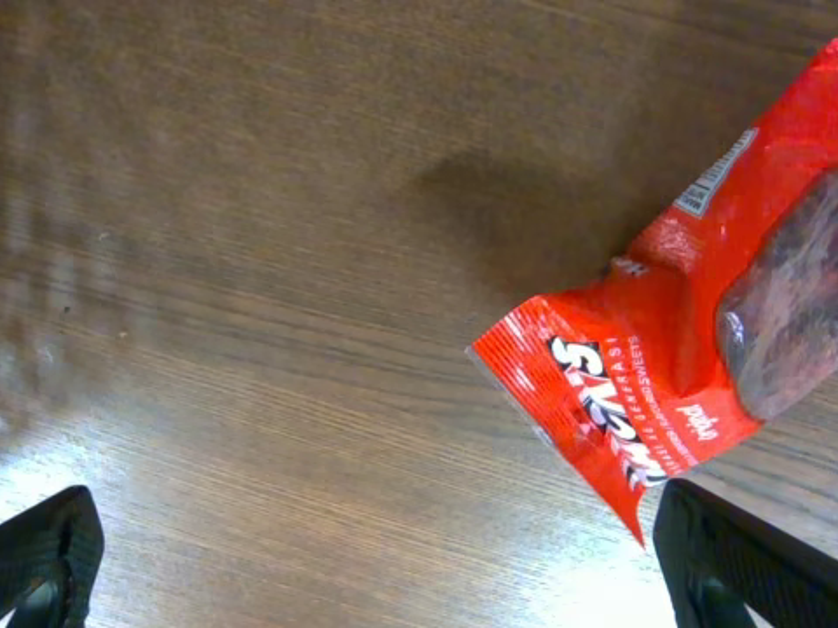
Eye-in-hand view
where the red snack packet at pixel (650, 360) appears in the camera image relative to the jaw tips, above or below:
Above.
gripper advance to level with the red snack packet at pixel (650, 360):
9 cm.
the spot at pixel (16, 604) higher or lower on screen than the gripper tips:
Lower.
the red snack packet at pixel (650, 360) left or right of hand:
Right.
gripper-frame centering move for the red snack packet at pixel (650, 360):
Right by 9 cm; down by 2 cm.
